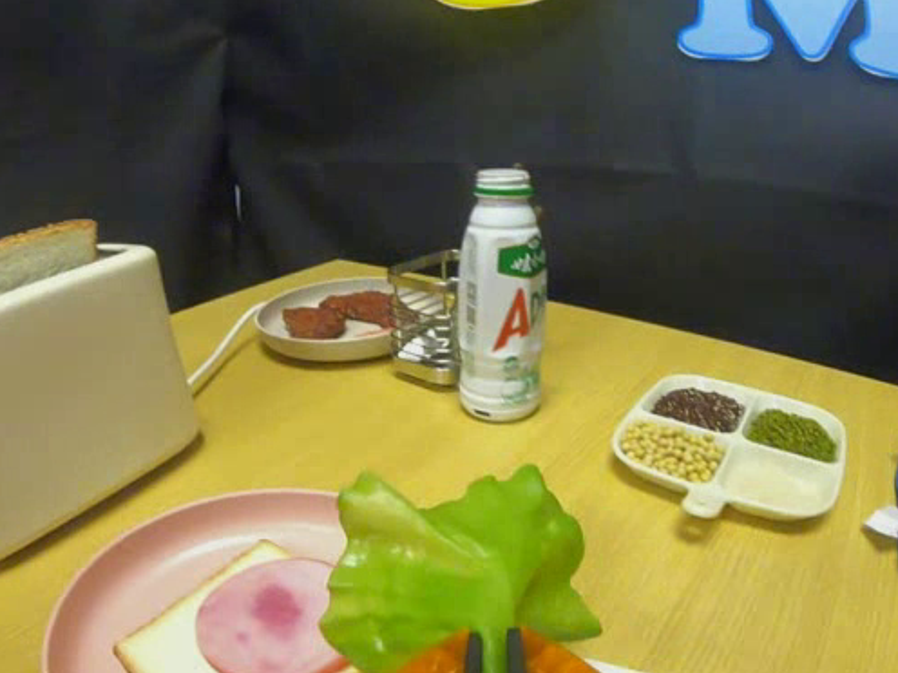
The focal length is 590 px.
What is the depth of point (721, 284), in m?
0.66
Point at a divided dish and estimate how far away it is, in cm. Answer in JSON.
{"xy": [734, 449], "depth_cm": 37.8}
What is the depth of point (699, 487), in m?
0.34
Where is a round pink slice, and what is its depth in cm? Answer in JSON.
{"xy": [267, 625], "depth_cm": 22.3}
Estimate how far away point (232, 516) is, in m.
0.30
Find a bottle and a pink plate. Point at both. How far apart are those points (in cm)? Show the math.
Bottle: pixel (502, 299), depth ≈ 39.9 cm
Pink plate: pixel (122, 588), depth ≈ 24.7 cm
Gap in the image plane ≈ 27.5 cm
Depth gap = 39.9 − 24.7 = 15.2 cm
Distance = √(gap in the image plane² + depth gap²) = √(27.5² + 15.2²) = 31.4 cm
